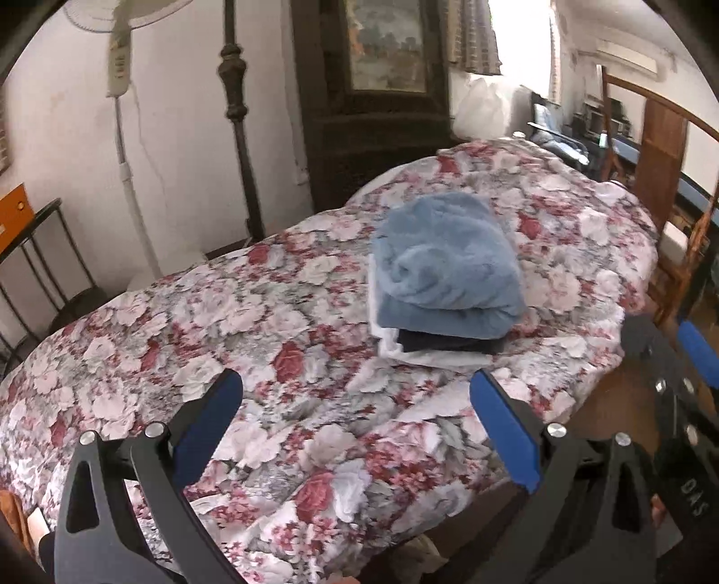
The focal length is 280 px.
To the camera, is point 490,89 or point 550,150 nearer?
point 490,89

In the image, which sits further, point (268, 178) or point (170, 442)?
point (268, 178)

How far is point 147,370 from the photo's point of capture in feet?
1.340

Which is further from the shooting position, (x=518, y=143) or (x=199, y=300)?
(x=518, y=143)

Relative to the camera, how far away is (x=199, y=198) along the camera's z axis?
844mm

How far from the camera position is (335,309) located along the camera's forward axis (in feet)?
1.741

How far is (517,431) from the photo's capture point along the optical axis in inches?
2.79

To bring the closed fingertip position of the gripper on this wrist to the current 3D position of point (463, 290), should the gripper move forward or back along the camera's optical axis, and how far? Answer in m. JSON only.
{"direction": "forward", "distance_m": 0.134}

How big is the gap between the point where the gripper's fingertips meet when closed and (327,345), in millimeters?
344

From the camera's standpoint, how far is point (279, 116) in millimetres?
851

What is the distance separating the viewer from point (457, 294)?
26.5 cm

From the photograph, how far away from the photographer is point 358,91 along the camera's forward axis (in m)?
0.723

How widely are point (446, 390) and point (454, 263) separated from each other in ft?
0.539

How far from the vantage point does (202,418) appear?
0.252ft

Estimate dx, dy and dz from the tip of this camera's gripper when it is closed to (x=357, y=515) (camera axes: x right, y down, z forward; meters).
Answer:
(0.001, 0.175, 0.072)

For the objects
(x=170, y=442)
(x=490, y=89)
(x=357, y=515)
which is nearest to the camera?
(x=170, y=442)

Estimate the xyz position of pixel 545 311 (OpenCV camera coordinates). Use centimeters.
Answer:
(35.5, 2.8, 42.8)

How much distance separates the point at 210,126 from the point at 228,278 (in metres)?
0.609

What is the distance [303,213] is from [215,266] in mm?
605

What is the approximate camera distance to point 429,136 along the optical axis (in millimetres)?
950

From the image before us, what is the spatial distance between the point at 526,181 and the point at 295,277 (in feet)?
1.975

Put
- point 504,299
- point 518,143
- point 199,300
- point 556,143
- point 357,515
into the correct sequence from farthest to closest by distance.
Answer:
point 556,143 → point 518,143 → point 199,300 → point 504,299 → point 357,515

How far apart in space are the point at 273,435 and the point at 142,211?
2.871 ft

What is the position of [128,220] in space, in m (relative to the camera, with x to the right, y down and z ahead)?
(-0.836, -0.277, 0.730)

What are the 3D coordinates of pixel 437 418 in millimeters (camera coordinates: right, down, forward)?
(93, 139, 283)

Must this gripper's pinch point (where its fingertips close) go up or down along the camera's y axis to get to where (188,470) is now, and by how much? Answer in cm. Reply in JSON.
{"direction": "down", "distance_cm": 2.0}

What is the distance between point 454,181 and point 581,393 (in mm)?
542
